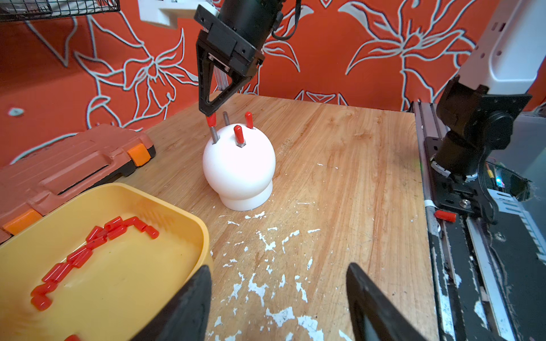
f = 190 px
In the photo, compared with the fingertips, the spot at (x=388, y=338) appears lower.
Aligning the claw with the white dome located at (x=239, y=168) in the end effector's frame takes 51 millimeters left and 36 millimeters down.
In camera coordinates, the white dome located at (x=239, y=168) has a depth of 265 millimeters.
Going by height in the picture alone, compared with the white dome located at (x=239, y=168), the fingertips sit lower.
